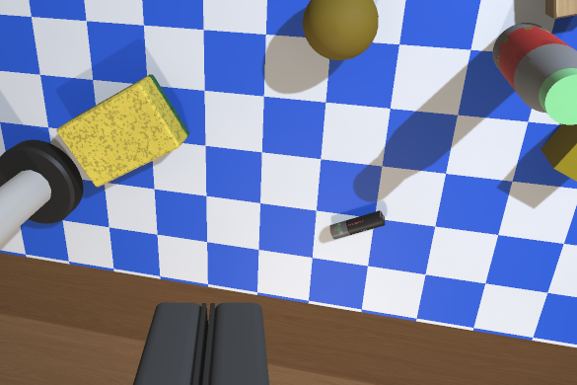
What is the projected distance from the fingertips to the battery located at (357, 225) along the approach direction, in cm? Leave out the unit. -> 28.9
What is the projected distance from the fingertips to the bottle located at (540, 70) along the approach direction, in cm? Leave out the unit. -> 21.7
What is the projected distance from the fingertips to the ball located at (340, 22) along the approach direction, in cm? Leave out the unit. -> 28.3
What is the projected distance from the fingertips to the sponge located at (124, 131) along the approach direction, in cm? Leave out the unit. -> 32.8
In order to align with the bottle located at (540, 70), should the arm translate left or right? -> right
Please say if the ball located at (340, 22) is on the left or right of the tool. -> right
